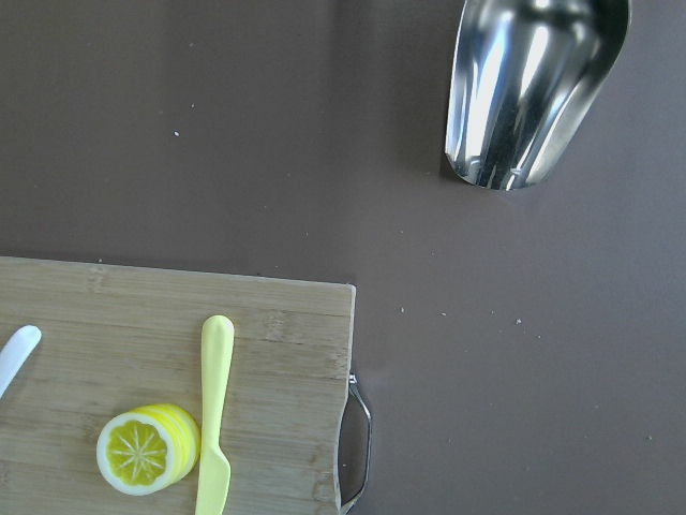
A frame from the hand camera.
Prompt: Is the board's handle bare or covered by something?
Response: Bare, nothing on it

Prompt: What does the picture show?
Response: A wooden board with a metal handle holds a yellow spreader-like utensil, a lemon-like stack of slices and part of a white utensil, with a shiny metal object on the dark surface beyond it.

Prompt: hey which is further back, the metal scoop near 531,87 or the point at 16,88
Response: point at 16,88

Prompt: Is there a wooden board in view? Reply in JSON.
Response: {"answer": "yes"}

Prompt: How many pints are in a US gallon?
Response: There are 8 pints in a US gallon.

Prompt: Distance of the point at 624,170 relative to the point at 16,88? Use centimetres. Digits only.
Response: 43.7

Prompt: I'm wondering how far the metal scoop near 531,87 is from the point at 542,150. Use centimetres. Digits only.
Response: 4.0

Prompt: What distance is the point at 504,192 from the camera at? Use centimetres. Digits only.
Response: 33.8

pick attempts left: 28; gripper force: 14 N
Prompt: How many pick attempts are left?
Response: There are 28 pick attempts left.

